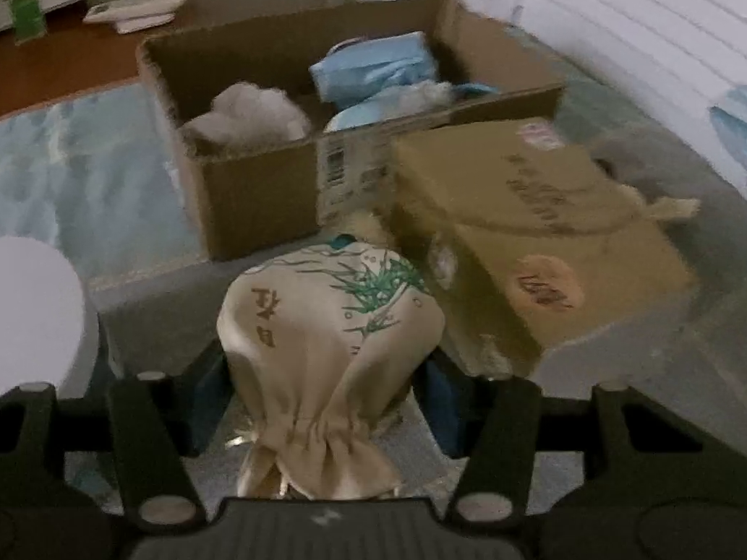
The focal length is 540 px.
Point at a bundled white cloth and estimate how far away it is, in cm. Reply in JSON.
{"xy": [325, 333], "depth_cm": 13.4}
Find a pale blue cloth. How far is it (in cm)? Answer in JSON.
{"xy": [77, 177], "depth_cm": 32.2}
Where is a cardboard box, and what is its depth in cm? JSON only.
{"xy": [269, 196], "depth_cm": 25.2}
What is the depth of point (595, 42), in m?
0.445
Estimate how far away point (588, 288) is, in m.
0.181
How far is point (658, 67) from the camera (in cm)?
38.4
